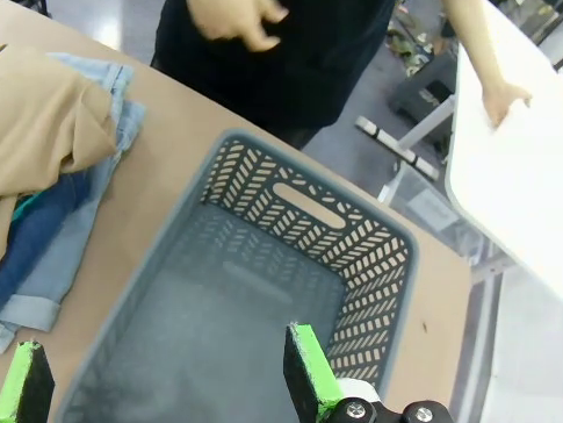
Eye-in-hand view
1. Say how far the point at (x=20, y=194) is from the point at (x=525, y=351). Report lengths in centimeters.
About 183.1 cm, straight-line.
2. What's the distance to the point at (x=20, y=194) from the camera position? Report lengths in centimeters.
Maybe 28.9 cm.
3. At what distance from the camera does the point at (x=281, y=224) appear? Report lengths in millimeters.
Roughly 461 mm from the viewpoint.
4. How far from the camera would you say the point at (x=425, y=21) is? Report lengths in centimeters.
Somewhere near 289.4 cm.
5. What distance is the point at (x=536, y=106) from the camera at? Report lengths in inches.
About 42.6 in from the camera.
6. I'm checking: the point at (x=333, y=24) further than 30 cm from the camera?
Yes.
